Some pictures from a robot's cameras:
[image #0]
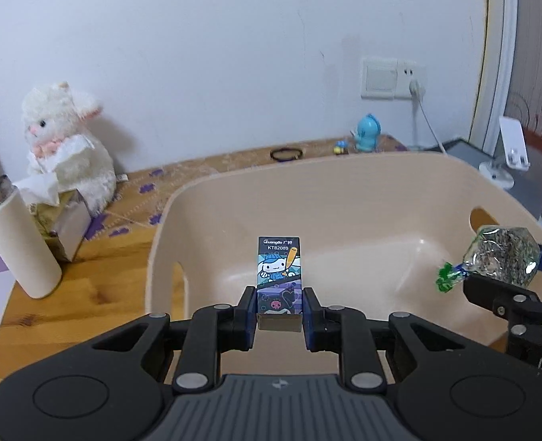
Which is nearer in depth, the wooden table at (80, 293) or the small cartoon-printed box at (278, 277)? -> the small cartoon-printed box
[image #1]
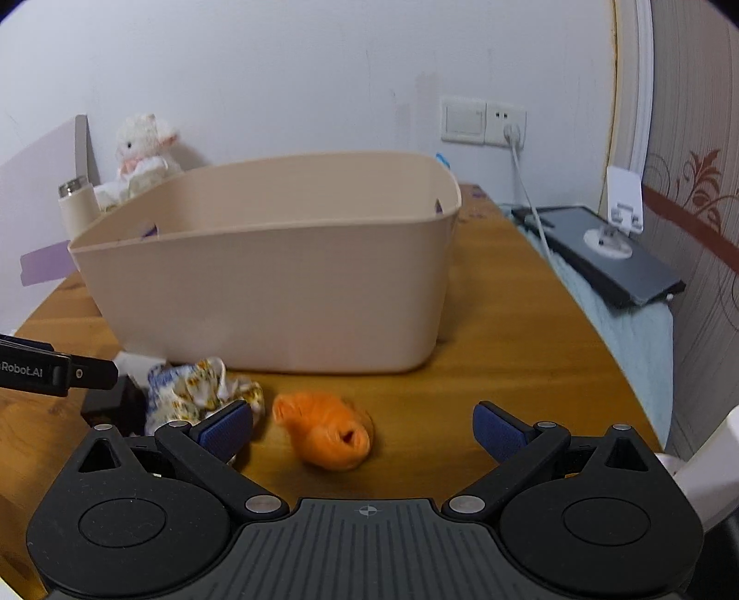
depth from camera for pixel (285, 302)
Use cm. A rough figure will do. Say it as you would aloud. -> nineteen centimetres
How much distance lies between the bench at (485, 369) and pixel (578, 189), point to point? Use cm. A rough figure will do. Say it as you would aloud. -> sixty-three centimetres
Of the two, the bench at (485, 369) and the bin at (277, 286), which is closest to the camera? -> the bin
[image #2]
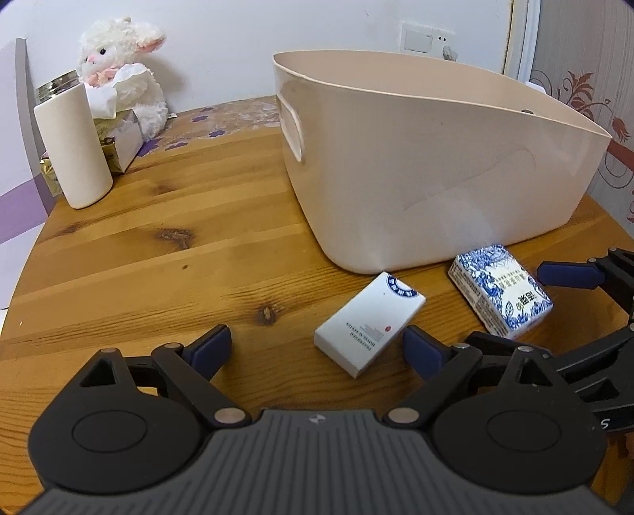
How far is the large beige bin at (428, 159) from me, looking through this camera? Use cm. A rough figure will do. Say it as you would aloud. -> twelve centimetres
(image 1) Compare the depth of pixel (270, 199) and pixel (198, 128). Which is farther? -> pixel (198, 128)
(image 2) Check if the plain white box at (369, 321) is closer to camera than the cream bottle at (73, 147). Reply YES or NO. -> YES
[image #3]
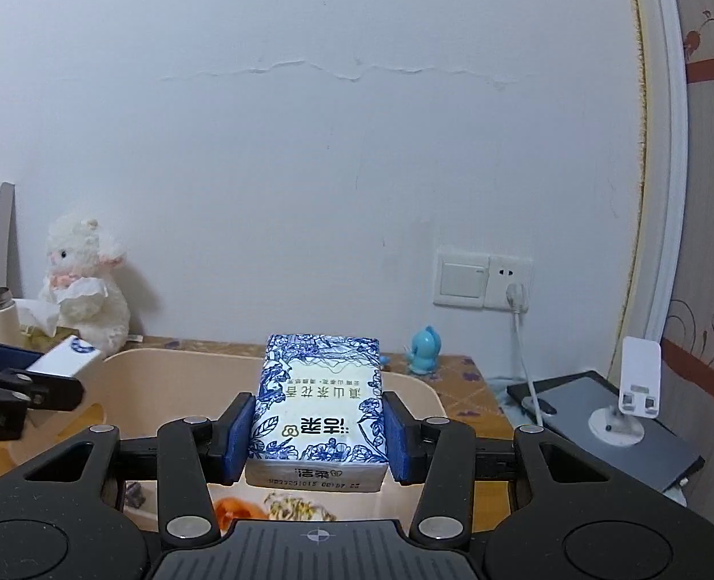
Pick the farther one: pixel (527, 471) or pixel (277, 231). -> pixel (277, 231)
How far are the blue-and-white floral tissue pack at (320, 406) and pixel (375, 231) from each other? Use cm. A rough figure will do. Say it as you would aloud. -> fifty-five centimetres
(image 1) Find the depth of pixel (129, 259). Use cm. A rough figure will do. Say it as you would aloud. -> seventeen centimetres
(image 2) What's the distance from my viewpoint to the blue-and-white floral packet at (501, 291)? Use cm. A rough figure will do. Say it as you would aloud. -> fifteen centimetres
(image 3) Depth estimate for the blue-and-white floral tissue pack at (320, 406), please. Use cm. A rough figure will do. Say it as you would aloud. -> thirteen centimetres
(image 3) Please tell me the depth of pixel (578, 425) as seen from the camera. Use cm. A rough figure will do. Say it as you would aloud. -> fifty-six centimetres
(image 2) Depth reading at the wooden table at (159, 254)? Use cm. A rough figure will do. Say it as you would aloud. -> twenty centimetres
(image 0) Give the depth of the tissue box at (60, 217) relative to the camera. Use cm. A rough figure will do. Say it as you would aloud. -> thirty-three centimetres
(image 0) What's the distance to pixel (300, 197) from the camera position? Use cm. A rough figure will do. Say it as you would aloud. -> twenty-eight centimetres
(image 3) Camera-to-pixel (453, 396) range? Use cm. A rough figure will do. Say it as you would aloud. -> fifty-seven centimetres
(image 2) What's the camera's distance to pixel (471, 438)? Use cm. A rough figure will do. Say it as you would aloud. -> five centimetres
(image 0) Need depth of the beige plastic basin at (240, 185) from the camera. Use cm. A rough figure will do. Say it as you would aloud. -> twenty-six centimetres
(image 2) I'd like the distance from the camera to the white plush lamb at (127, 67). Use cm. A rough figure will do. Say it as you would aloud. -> thirty centimetres
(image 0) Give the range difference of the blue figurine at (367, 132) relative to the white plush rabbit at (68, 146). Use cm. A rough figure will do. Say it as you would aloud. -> seventeen centimetres
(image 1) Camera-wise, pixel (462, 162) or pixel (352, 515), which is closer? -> pixel (352, 515)
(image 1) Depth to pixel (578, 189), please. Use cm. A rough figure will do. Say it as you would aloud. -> sixty-two centimetres
